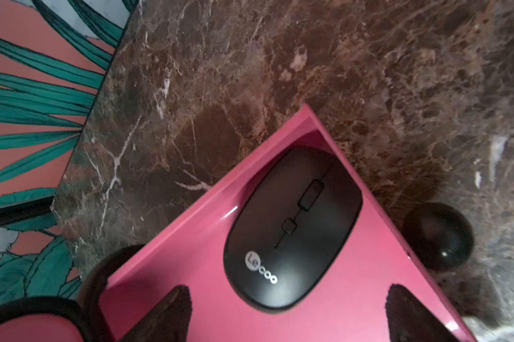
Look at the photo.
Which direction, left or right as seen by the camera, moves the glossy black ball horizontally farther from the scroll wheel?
right

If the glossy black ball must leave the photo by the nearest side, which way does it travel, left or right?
right

